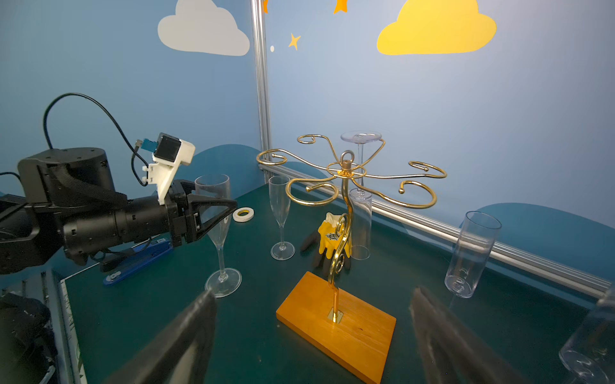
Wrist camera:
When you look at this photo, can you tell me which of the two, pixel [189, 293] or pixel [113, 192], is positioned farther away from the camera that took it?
pixel [189, 293]
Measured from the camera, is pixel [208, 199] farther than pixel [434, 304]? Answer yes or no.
yes
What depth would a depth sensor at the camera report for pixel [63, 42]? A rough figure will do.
approx. 491 millimeters
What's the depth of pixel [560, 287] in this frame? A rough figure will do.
approx. 487 millimeters
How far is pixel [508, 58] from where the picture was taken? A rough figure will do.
approx. 447 millimeters
